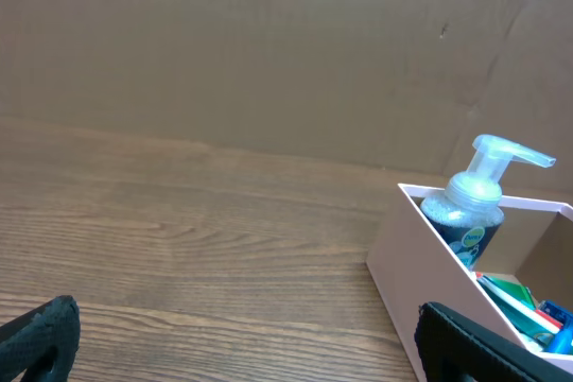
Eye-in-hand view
Operator: How far does the blue razor seen at (554,312) sit to either side of the jaws? Tell me briefly.
Robot: Maybe 26.4 cm to the right.
Operator: Between the box seen at (536,253) and the bottle seen at (465,215), which lies closer to the gripper fingers? Answer in a sentence.
Robot: The bottle is closer.
Operator: What's the approach distance from the fingertips to the blue razor seen at (554,312)? Tell me briefly.
Robot: Estimated 15.0 cm.
